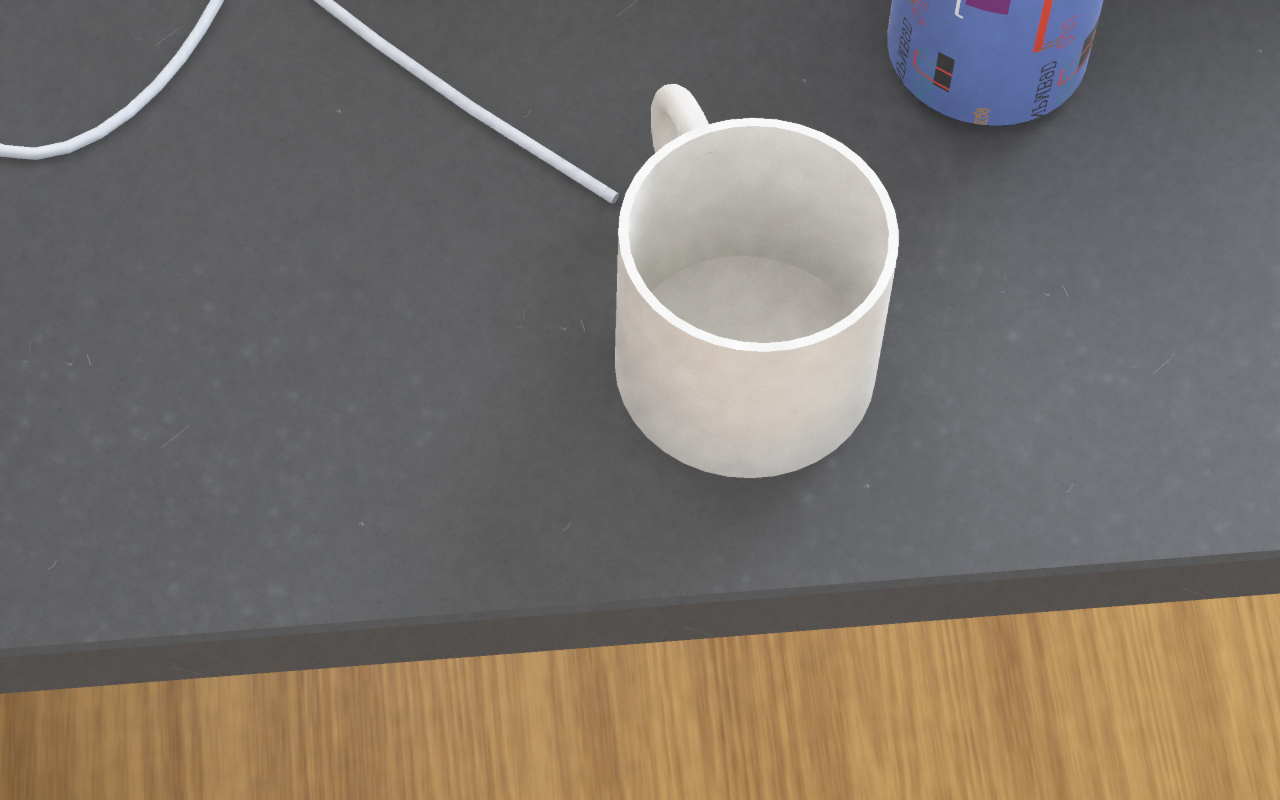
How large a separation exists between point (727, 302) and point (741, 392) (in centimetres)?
8.1

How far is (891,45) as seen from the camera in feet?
3.36

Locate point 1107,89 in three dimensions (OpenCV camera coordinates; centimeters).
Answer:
(16.4, -10.9, 103.2)

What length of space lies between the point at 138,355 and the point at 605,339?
0.505 ft

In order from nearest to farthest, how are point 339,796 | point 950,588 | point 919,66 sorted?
point 950,588 < point 919,66 < point 339,796

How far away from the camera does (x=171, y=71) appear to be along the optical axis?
1.02 m

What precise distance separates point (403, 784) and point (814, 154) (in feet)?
3.23

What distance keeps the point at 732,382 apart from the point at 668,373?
0.076 feet

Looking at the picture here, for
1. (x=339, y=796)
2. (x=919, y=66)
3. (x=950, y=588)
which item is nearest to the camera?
(x=950, y=588)

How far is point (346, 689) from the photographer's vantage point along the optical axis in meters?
1.87

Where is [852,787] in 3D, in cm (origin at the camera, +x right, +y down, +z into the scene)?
(13.3, 24.3, 184.3)

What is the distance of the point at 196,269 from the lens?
98.5cm

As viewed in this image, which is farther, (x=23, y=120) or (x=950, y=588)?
(x=23, y=120)

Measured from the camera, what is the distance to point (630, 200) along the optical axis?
0.91 m

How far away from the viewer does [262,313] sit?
38.46 inches

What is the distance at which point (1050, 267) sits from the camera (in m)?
0.99

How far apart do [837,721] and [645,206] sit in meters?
0.98

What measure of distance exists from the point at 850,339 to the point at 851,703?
100.2 centimetres

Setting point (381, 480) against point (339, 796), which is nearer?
point (381, 480)

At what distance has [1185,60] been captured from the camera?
1.04m

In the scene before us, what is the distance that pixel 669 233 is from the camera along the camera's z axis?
95.9 centimetres

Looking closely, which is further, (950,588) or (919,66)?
(919,66)

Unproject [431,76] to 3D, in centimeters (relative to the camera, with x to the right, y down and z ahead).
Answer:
(-7.3, -11.3, 102.3)
